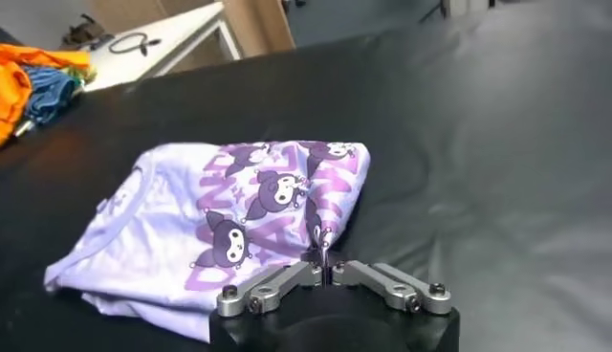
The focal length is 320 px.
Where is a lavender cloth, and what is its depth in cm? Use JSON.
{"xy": [217, 211], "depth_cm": 24.8}
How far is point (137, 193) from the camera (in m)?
0.292
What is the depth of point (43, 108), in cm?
74.8
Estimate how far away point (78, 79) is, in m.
0.815
